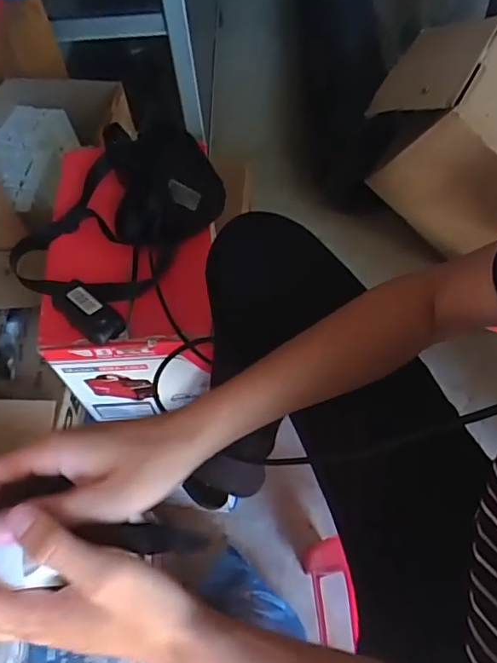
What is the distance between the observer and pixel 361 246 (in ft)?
4.85

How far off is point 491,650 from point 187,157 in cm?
66.8

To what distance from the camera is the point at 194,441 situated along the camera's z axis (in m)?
0.34

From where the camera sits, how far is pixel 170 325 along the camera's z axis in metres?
0.66

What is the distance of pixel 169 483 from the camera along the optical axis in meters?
0.33

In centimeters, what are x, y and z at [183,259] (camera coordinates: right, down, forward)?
(-9.2, -10.2, 72.1)

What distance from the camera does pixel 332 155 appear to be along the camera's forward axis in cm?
169.6

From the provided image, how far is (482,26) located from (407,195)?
0.49 metres

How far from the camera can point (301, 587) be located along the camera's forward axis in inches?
39.85

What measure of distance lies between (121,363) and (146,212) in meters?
0.21

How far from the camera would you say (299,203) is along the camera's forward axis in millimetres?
1617

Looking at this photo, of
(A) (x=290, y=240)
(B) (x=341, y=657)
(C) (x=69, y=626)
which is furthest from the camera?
(A) (x=290, y=240)

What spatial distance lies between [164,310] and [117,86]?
0.75 m

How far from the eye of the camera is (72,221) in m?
0.75

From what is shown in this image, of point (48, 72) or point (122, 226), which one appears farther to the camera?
point (48, 72)

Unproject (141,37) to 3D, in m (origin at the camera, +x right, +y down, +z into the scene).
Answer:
(-0.253, -0.697, 1.215)

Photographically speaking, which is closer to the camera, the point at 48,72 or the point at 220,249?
the point at 220,249

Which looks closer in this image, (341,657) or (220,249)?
(341,657)

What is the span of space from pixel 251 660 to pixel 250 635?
16 mm

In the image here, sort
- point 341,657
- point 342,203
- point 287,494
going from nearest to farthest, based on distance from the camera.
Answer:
point 341,657
point 287,494
point 342,203

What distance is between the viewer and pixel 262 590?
88.5 centimetres

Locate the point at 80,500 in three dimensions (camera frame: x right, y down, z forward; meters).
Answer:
(-0.099, 0.099, 0.297)

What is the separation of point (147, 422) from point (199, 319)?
326 millimetres
